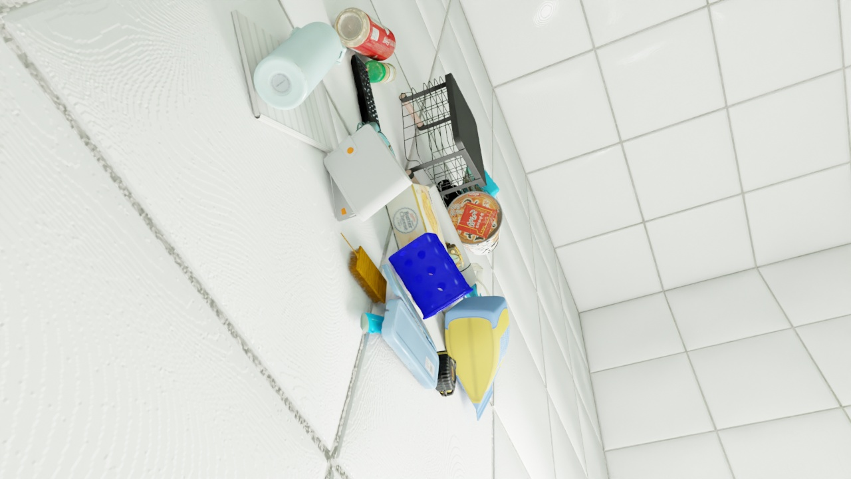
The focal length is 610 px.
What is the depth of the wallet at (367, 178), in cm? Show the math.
Edges: (335, 216), (403, 168)
Real span parallel to the image plane ≈ 11.6 cm
Apparent span = √((403 - 335)² + (216 - 168)²) = 83 px
Depth = focal length × real span / apparent span = 610 × 11.6 / 83 = 85.3 cm
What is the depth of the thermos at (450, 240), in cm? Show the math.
Edges: (428, 188), (473, 285)
Real span parallel to the image plane ≈ 21.5 cm
Apparent span = √((473 - 428)² + (285 - 188)²) = 107 px
Depth = focal length × real span / apparent span = 610 × 21.5 / 107 = 122.6 cm
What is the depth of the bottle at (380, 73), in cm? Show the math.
Edges: (367, 71), (395, 71)
Real span parallel to the image plane ≈ 5.6 cm
Apparent span = 395 - 367 = 28 px
Depth = focal length × real span / apparent span = 610 × 5.6 / 28 = 122.0 cm
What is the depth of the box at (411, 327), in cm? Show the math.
Edges: (382, 268), (437, 380)
Real span parallel to the image plane ≈ 18.7 cm
Apparent span = √((437 - 382)² + (380 - 268)²) = 125 px
Depth = focal length × real span / apparent span = 610 × 18.7 / 125 = 91.3 cm
